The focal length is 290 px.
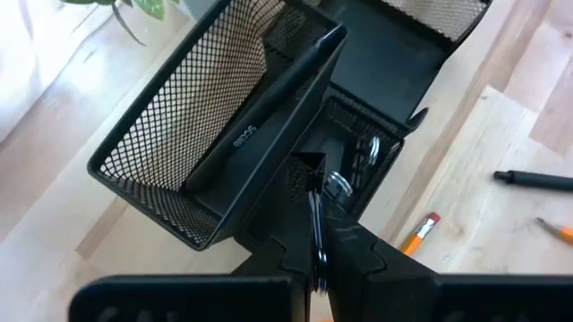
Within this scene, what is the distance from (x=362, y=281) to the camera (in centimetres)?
5.9

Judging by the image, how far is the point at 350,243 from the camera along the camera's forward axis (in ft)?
0.235

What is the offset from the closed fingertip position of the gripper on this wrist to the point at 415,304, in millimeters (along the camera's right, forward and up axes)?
(7, -70, 0)

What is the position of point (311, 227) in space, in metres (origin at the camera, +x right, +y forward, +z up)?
(0.006, 0.084, -0.019)

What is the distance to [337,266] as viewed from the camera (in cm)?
7.5

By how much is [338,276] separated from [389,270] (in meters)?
0.020

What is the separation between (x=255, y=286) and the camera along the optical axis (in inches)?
1.35

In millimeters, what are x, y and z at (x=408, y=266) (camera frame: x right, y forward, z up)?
(25, 61, -22)

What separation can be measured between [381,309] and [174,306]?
3.5 cm

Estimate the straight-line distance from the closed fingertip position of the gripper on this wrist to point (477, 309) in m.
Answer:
0.075

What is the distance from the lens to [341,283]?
0.240ft

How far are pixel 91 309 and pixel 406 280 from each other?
4.2 centimetres

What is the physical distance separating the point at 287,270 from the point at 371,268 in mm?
17

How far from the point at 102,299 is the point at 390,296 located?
0.136 ft

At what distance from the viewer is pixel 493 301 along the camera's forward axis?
0.115 feet

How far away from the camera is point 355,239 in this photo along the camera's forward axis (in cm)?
7.4

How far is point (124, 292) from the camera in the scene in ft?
0.113

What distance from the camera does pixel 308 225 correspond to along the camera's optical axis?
84 millimetres

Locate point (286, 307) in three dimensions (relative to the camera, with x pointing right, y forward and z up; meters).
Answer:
(0.000, 0.035, -0.018)
